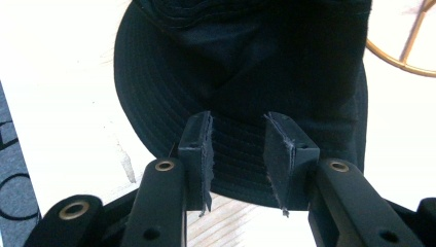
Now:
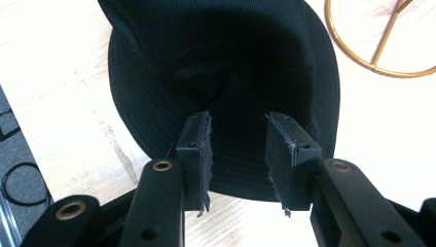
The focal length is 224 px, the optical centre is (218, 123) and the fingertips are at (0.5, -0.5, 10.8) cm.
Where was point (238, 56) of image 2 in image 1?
[264, 18]
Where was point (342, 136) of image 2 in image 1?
[370, 135]
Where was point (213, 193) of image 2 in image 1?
[215, 194]
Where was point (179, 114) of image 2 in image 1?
[187, 102]
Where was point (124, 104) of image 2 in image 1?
[128, 92]
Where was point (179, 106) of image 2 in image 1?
[188, 92]
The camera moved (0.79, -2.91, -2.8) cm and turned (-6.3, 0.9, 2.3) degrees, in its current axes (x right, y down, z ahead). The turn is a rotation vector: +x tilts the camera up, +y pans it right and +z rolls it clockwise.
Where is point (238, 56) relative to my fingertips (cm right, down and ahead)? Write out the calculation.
Same point in image 1: (264, 18)
Lens distortion: small
With the camera's turn undone = (264, 18) rotated by (6.3, -0.9, -2.3) degrees = (258, -15)
Disparity in y = -15 - 56 = -71 px
Pixels from centre = -15 - 123 = -138 px
Depth = (focal length * move down - pixels from centre * move ahead) / disparity = (224 * (-2.91) - (-138) * (-2.8)) / (-71) = (-651.84 - 386.4) / (-71) = -1038.24 / (-71) = 14.6 cm
Right of the camera = (x - centre x) * depth / focal length = (238 - 218) * 14.6 / 224 = 1.3 cm
Down from the camera = (y - centre y) * depth / focal length = (56 - 123) * 14.6 / 224 = -4.4 cm
From the fingertips = (right, down, depth) - fingertips = (1.3, -4.4, 14.6) - (0.5, -0.5, 10.8) = (0.8, -3.9, 3.8) cm
Would closing now pinch that exact spot? no
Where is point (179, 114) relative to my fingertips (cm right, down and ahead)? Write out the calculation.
Same point in image 1: (187, 102)
Lens distortion: small
With the camera's turn undone = (187, 102) rotated by (6.3, -0.9, -2.3) degrees = (182, 78)
Disparity in y = 78 - 114 = -36 px
Pixels from centre = 78 - 123 = -45 px
Depth = (focal length * move down - pixels from centre * move ahead) / disparity = (224 * (-2.91) - (-45) * (-2.8)) / (-36) = (-651.84 - 126) / (-36) = -777.84 / (-36) = 21.6 cm
Right of the camera = (x - centre x) * depth / focal length = (179 - 218) * 21.6 / 224 = -3.8 cm
Down from the camera = (y - centre y) * depth / focal length = (114 - 123) * 21.6 / 224 = -0.9 cm
From the fingertips = (right, down, depth) - fingertips = (-3.8, -0.9, 21.6) - (0.5, -0.5, 10.8) = (-4.3, -0.4, 10.8) cm
Would closing now pinch that exact spot? no
